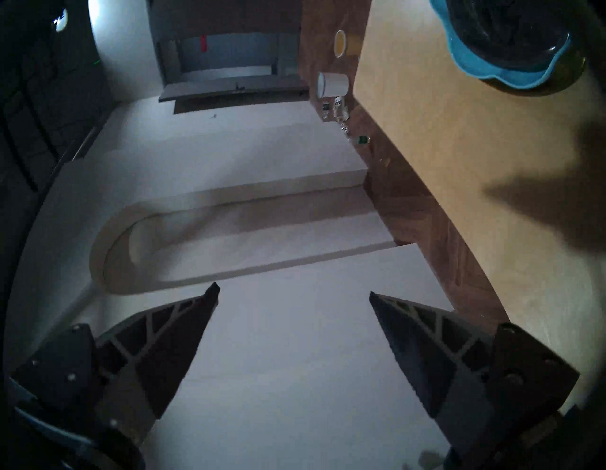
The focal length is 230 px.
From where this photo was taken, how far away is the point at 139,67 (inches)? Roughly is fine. Close to 116 in.
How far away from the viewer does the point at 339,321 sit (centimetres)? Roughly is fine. The depth is 120 cm.
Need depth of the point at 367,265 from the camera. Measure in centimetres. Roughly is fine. I'd say 141 cm.
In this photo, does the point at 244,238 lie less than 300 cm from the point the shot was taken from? Yes
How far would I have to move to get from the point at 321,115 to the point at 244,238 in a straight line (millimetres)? roughly 2043 mm
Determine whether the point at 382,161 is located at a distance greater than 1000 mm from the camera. Yes
